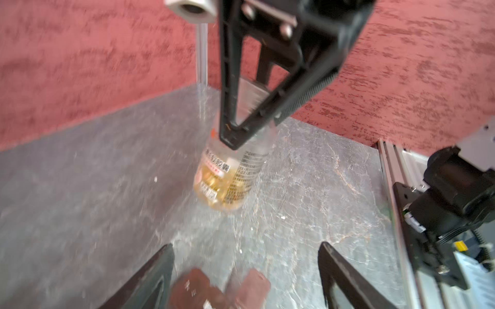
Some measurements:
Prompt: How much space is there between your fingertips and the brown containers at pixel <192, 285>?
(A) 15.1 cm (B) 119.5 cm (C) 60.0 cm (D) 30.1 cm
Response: (A)

